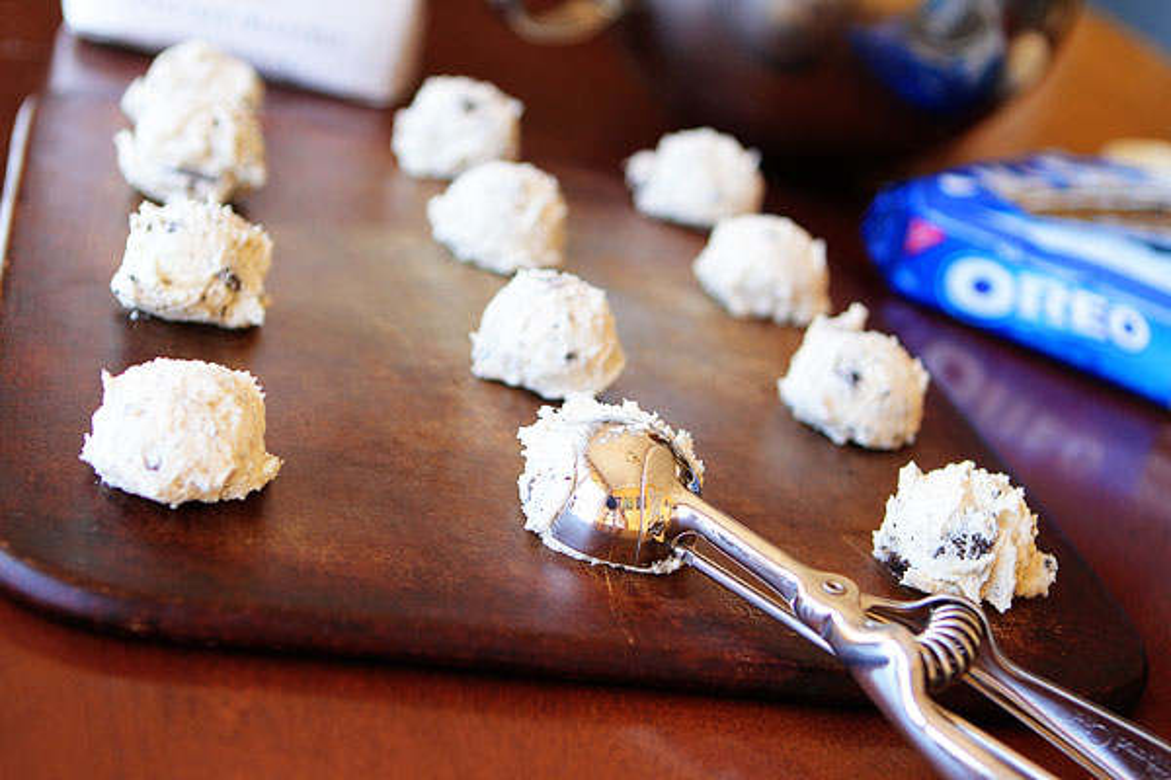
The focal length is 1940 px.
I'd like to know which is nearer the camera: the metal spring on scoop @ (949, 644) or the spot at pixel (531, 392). The metal spring on scoop @ (949, 644).
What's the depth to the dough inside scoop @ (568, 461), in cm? 45.7 centimetres.
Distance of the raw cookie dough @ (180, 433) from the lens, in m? 0.436 metres.
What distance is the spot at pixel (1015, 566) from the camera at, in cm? 48.1 centimetres.
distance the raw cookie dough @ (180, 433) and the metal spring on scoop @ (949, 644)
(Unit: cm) 17.5 centimetres.
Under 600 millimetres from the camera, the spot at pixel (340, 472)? Yes.
